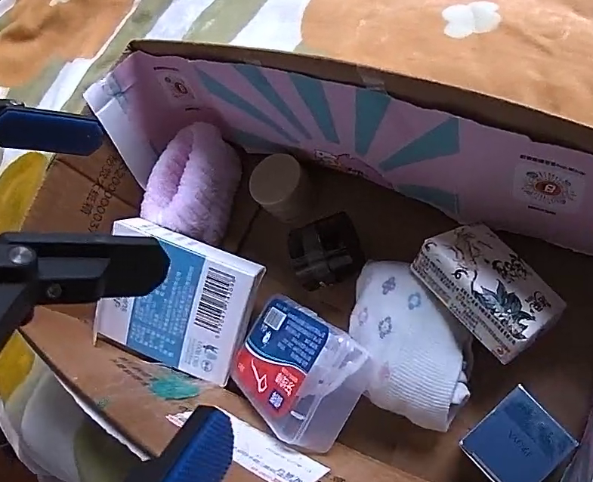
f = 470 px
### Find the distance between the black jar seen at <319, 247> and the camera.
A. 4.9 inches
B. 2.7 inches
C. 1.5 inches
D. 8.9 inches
D.

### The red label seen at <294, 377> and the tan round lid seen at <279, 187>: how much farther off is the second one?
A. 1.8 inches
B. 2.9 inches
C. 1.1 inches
B.

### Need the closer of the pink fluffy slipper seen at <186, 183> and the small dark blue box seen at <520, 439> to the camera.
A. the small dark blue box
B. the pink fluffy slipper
A.

